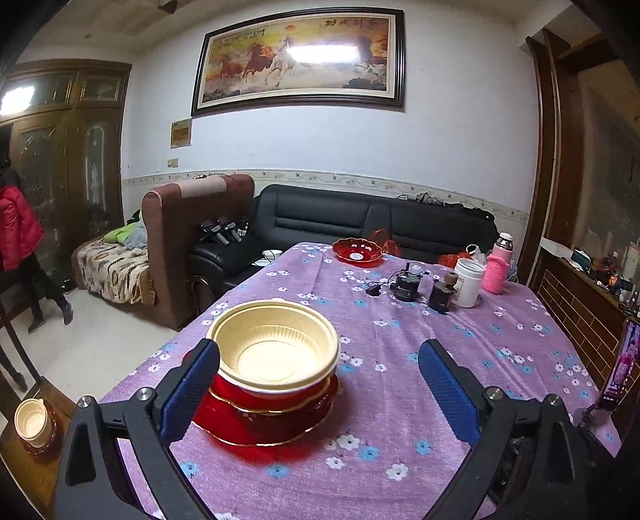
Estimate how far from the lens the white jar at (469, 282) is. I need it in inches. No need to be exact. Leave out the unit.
21
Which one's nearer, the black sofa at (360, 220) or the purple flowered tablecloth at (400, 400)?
purple flowered tablecloth
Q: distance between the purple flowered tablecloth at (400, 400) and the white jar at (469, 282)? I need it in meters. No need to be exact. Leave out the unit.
0.37
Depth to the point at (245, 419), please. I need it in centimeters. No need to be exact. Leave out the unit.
21
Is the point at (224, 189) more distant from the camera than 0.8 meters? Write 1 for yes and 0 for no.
1
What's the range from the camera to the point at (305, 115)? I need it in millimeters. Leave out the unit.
1658
